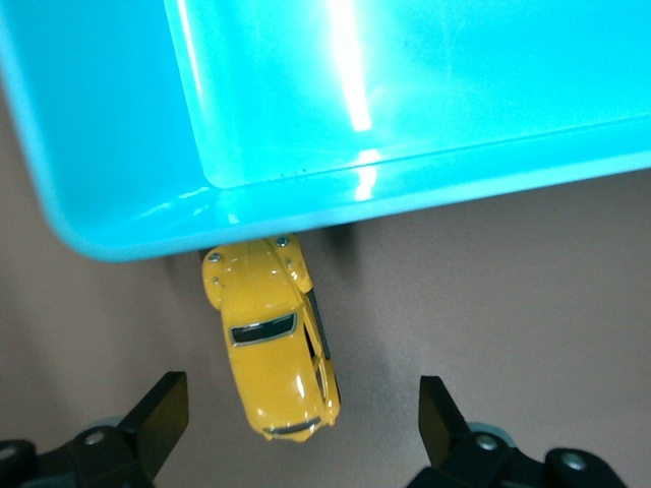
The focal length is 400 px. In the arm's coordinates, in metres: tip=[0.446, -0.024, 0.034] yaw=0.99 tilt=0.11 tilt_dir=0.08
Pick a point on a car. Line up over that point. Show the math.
Car: at (273, 337)
Going straight down, the gripper lands at: (303, 389)
Gap right in the picture ≈ -0.013 m
Gap up in the picture ≈ 0.025 m
Picture right, in the arm's axes = (cos(yaw), sin(yaw)) = (cos(0.99), sin(0.99)) = (0.549, 0.836)
Picture up, in the arm's axes = (-sin(yaw), cos(yaw)) = (-0.836, 0.549)
Move = gap right × picture right + gap up × picture up = -0.013 × (0.549, 0.836) + 0.025 × (-0.836, 0.549) = (-0.028, 0.003) m
Goal = tip + move = (0.446, -0.024) + (-0.028, 0.003) = (0.418, -0.021) m
Length of the move = √((-0.028)² + 0.003²) = 0.028 m
Lined up before moving (within 0.02 m)? 0.028 ≥ 0.02, so no
